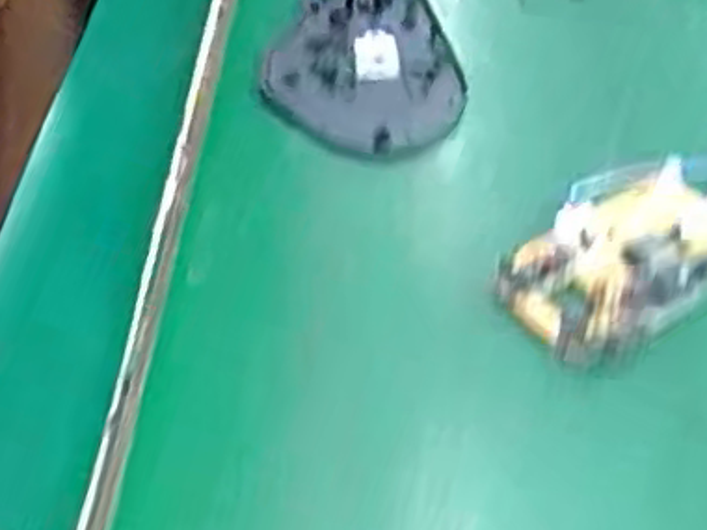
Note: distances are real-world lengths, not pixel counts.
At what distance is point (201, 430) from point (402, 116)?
181 mm

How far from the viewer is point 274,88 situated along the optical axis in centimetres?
41.7

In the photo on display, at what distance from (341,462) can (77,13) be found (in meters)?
0.281

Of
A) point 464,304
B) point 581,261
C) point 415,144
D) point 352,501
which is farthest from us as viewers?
point 352,501

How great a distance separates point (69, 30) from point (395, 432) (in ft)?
0.938

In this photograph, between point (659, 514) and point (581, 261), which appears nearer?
point (581, 261)

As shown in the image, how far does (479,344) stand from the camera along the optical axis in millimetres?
449

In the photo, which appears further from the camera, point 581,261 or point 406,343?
point 406,343

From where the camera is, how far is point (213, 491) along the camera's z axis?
1.657ft

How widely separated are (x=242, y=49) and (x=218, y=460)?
0.184 meters

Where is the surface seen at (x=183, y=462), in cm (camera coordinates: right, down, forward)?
(-7.7, 8.9, 50.4)

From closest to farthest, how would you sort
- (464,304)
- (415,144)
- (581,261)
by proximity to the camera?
(581,261) < (415,144) < (464,304)

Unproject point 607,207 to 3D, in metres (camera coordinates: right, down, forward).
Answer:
(0.082, -0.019, 0.365)

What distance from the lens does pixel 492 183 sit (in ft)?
1.357

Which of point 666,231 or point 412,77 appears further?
point 412,77

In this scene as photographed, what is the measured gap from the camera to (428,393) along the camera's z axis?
18.34 inches

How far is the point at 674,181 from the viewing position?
37.3 cm

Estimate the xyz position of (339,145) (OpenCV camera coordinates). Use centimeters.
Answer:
(-0.5, -4.3, 40.1)

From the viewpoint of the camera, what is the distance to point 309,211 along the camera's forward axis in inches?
16.90

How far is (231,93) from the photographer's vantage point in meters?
0.423

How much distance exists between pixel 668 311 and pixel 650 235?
0.035 meters

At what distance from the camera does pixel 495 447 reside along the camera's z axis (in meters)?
0.468

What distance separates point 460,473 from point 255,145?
16.7 centimetres
